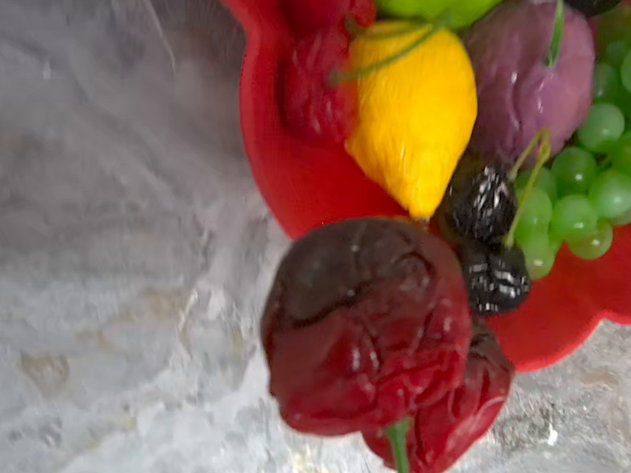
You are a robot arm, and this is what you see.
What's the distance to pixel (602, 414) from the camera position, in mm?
248 mm
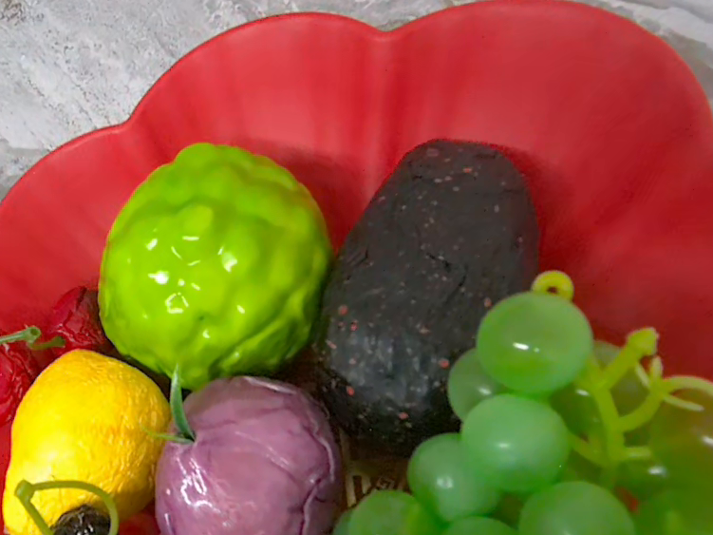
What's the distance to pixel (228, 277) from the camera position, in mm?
170 mm
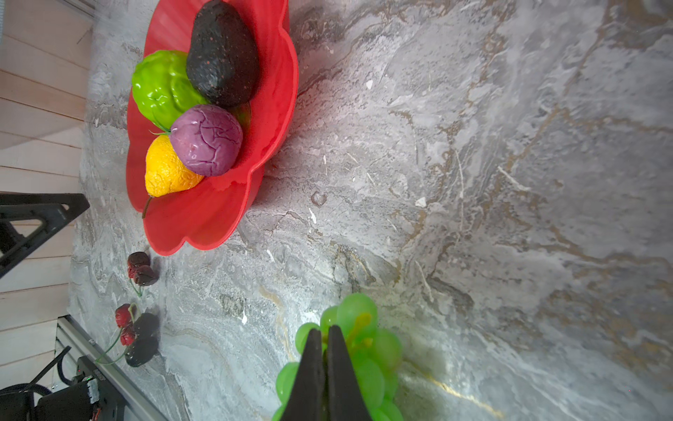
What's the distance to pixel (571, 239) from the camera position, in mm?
108 mm
